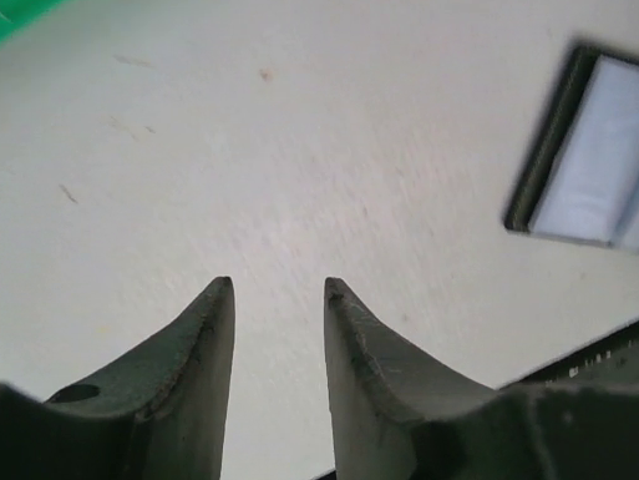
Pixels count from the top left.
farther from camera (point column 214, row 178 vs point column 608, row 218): point column 608, row 218
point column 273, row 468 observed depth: 341 mm
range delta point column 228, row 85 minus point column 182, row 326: 133 mm
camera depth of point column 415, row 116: 270 mm
